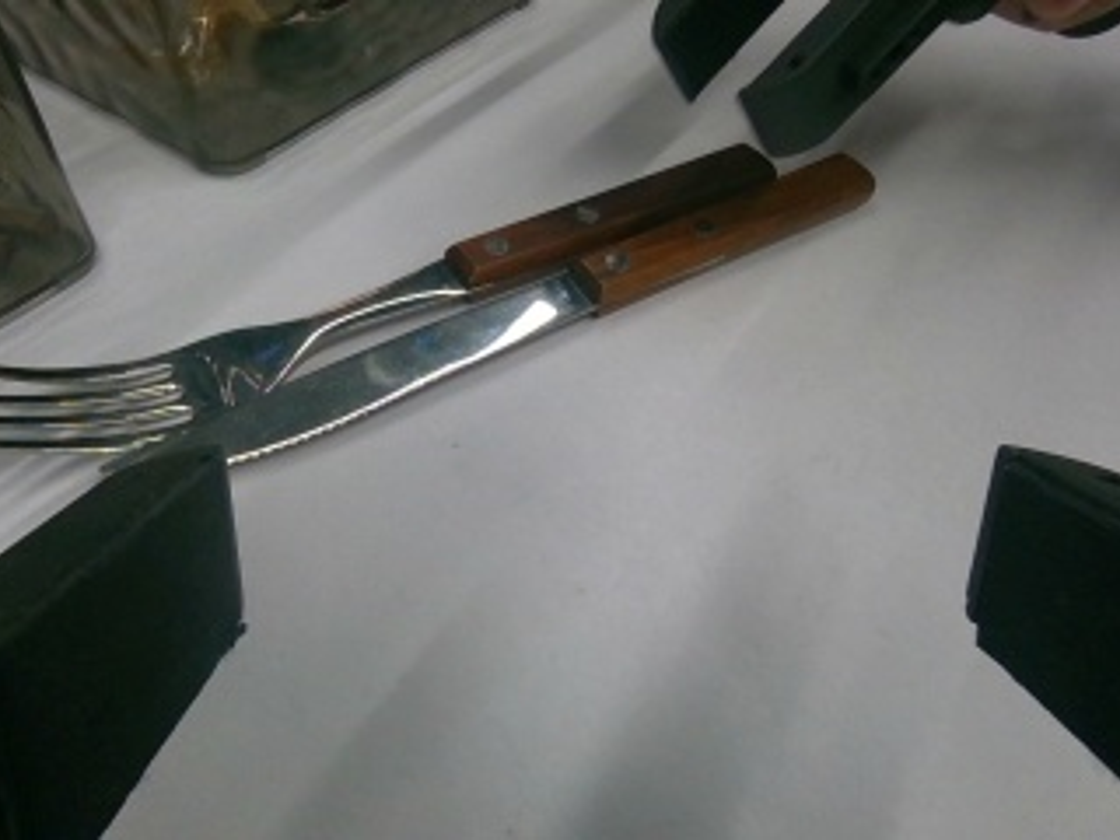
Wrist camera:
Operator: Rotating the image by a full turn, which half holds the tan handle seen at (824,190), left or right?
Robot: Right.
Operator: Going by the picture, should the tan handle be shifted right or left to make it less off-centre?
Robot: Left.
